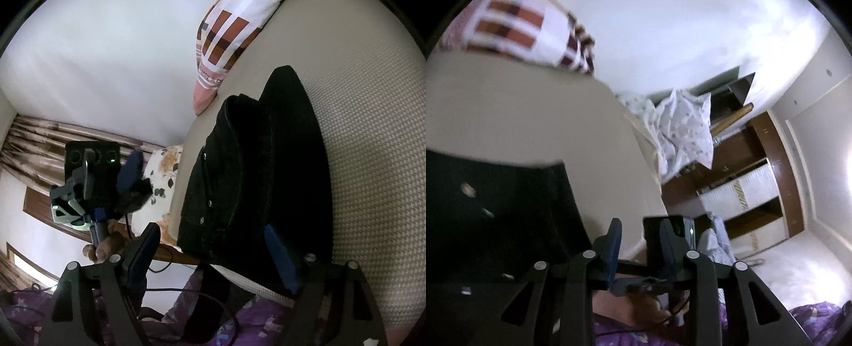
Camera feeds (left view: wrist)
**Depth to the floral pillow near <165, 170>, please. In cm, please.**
~96.1 centimeters

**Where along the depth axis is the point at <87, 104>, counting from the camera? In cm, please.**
~85.4 centimeters

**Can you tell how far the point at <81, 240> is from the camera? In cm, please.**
~107.6 centimeters

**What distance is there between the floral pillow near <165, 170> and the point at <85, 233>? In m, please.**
~1.009 meters

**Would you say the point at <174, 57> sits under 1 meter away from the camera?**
yep

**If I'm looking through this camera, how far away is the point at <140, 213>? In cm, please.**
~96.2 centimeters

